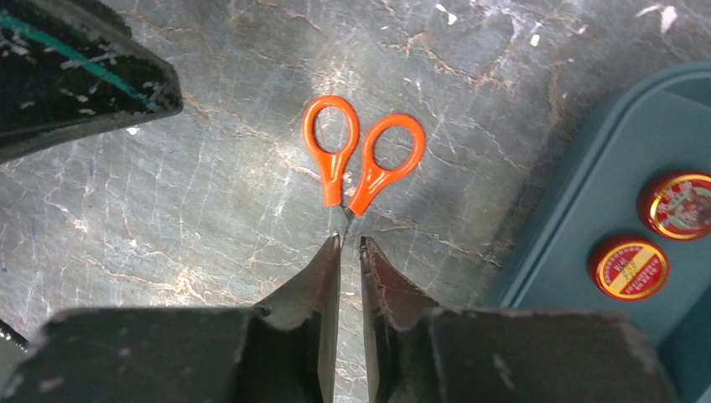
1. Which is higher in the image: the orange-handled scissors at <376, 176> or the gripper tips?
The orange-handled scissors at <376, 176>
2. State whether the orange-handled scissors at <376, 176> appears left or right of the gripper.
Right
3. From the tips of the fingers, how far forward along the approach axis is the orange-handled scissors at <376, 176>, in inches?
1.0 inches
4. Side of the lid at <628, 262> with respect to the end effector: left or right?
Right
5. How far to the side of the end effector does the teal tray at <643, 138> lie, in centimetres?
10.9 centimetres to the right
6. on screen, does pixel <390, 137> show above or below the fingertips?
Above
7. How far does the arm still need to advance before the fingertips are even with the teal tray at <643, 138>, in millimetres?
21 millimetres
